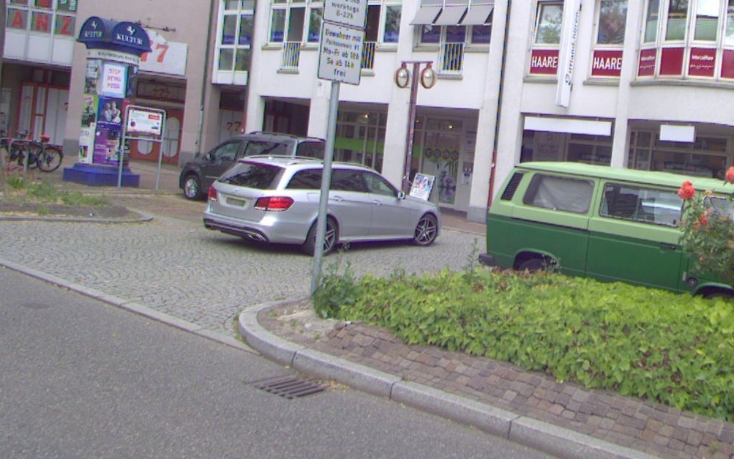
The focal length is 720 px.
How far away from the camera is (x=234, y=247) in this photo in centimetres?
1197

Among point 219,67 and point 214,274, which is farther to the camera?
point 219,67

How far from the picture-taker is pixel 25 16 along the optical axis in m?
29.2

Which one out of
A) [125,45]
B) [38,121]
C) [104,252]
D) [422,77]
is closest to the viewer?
[104,252]

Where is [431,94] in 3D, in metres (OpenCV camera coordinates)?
(1.91, -3.79, 20.97)

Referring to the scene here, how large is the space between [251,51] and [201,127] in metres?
3.64

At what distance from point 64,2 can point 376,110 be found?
12.7 m

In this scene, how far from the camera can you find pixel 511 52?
62.8 feet

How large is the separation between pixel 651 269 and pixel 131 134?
1451 cm

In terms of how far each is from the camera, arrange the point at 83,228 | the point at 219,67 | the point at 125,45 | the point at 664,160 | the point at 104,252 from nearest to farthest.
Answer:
the point at 104,252 → the point at 83,228 → the point at 125,45 → the point at 664,160 → the point at 219,67

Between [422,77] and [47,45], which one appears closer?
[422,77]

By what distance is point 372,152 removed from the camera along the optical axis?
25.9m

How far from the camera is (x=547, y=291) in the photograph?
6826 millimetres

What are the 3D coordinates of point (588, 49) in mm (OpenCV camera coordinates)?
(5673, -4459, 17776)

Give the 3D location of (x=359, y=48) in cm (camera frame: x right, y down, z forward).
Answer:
(-5, -160, 666)

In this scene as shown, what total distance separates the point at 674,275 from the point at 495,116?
1179 centimetres

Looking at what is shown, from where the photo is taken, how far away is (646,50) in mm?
16672

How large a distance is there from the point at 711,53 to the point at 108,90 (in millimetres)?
15004

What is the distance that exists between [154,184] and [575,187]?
51.8ft

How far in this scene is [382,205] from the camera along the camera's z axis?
13059 mm

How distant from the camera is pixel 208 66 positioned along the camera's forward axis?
1143 inches

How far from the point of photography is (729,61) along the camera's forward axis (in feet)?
50.0

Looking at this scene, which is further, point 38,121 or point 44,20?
point 38,121
